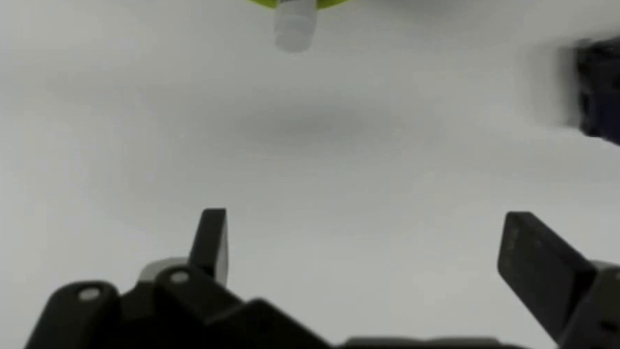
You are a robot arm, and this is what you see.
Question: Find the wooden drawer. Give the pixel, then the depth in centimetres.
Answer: wooden drawer not found

